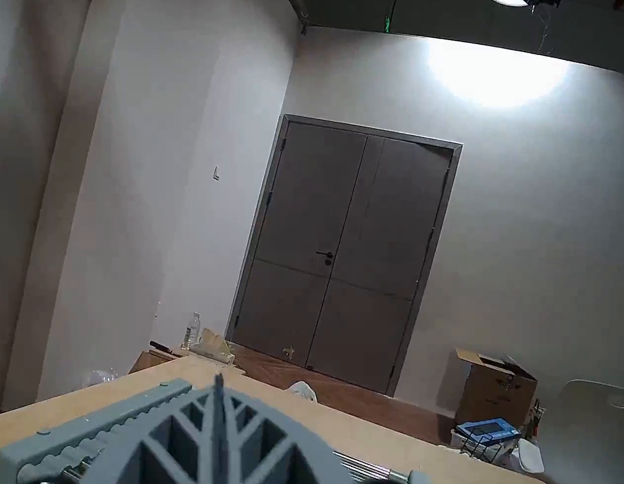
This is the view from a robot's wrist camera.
What depth would a depth sensor at the camera report for the surface at (354, 41) in feet? Format: JSON
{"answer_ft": 14.4}
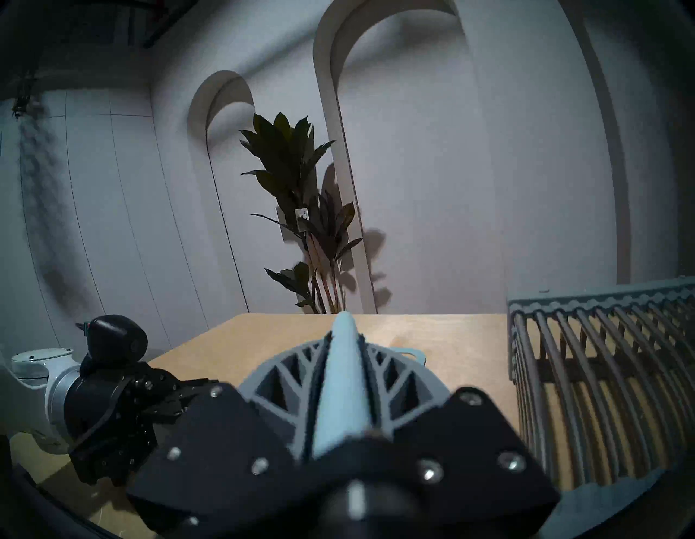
What depth would a depth sensor at the camera report for the surface at (200, 164) in feet? Format: JSON
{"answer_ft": 6.9}
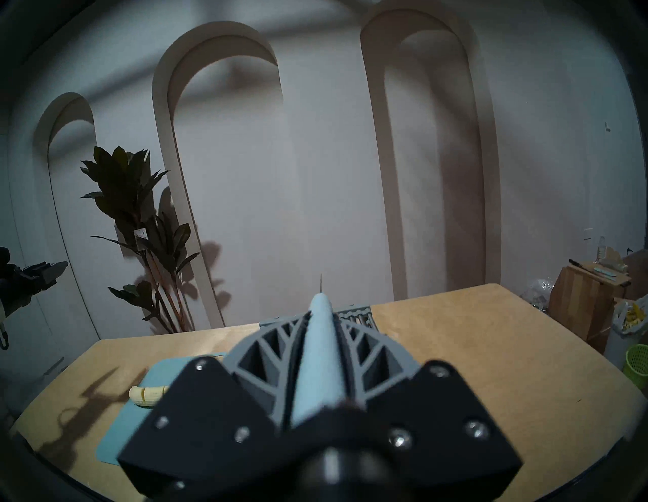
What depth would a depth sensor at the camera report for the surface at (271, 221) in feet? Format: JSON
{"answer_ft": 5.6}
